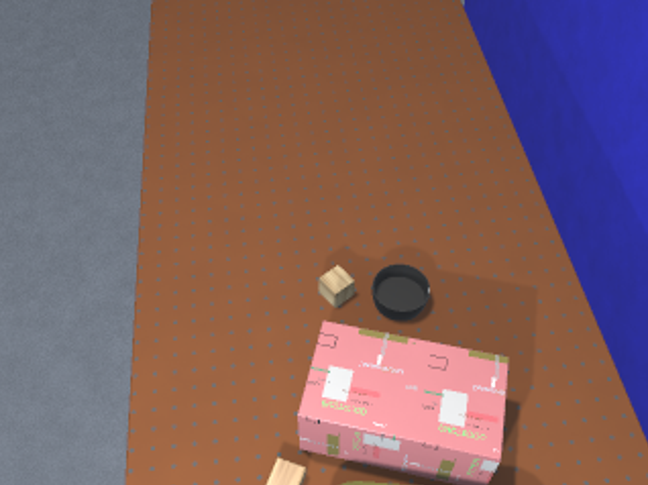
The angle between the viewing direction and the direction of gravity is 38°.
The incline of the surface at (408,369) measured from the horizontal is 0°.
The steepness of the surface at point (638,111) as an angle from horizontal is 90°.
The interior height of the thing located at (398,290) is 21 millimeters.
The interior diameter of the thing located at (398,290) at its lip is 65 millimeters.
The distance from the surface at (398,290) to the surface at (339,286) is 76 millimeters.
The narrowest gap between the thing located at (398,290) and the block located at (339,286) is 21 millimeters.
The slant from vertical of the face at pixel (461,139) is 90°.
